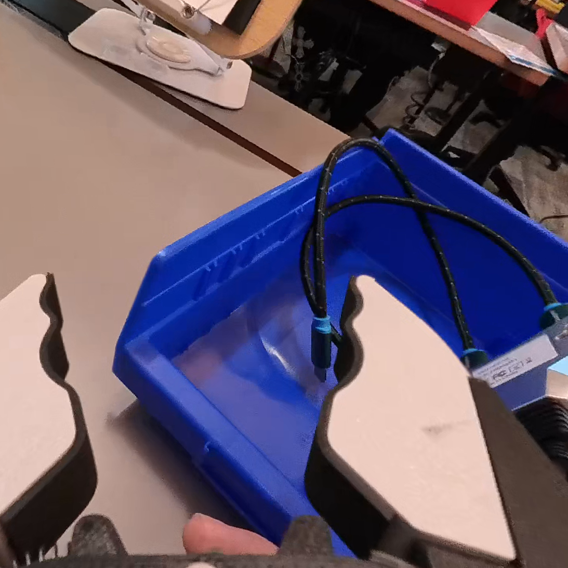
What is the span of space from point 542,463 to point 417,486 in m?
0.023

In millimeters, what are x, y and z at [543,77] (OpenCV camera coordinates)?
(726, -600, 1440)

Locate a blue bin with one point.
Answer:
[242,436]

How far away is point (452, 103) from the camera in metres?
3.470

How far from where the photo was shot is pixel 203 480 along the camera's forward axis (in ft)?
0.715

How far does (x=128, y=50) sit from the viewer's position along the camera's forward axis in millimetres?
501

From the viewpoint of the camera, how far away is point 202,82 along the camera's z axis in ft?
1.739

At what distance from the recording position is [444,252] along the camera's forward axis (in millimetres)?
395

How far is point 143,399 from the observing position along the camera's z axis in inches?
7.78

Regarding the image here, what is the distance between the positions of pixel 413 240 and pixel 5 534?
0.388m

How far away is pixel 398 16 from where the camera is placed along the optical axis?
1512mm

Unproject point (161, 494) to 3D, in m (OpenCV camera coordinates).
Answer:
(-0.065, 0.109, 0.203)

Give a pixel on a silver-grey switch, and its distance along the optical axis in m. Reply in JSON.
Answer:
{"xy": [566, 360], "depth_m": 0.219}

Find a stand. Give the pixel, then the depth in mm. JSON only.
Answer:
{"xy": [119, 42], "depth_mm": 511}

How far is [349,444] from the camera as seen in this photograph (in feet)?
0.246
